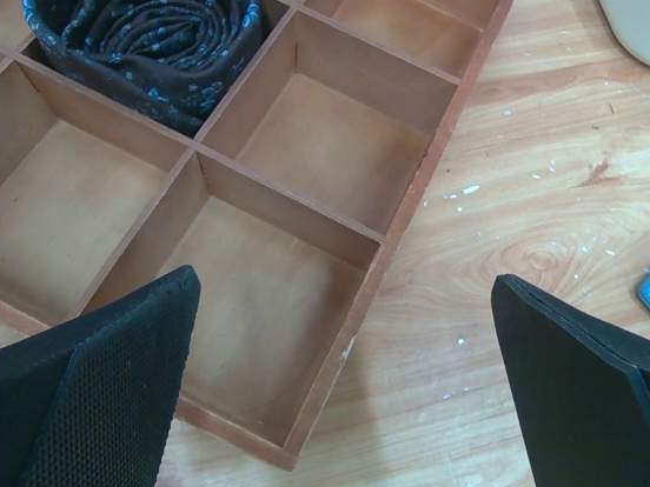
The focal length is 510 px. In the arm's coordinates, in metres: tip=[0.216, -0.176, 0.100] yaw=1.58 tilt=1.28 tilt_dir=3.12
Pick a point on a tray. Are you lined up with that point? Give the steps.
Tray: at (28, 195)
Spot straight below the gripper: (324, 336)
Gap right in the picture ≈ -0.138 m
Gap up in the picture ≈ 0.056 m
Picture right, in the arm's axes = (cos(yaw), sin(yaw)) = (cos(1.58), sin(1.58)) = (-0.009, 1.000)
Picture up, in the arm's axes = (-sin(yaw), cos(yaw)) = (-1.000, -0.009)
Move = gap right × picture right + gap up × picture up = -0.138 × (-0.009, 1.000) + 0.056 × (-1.000, -0.009) = (-0.055, -0.139) m
Goal = tip + move = (0.216, -0.176) + (-0.055, -0.139) = (0.161, -0.315) m
Length of the move = √((-0.055)² + (-0.139)²) = 0.149 m
Lined up (within 0.02 m)? 0.149 ≥ 0.02, so no
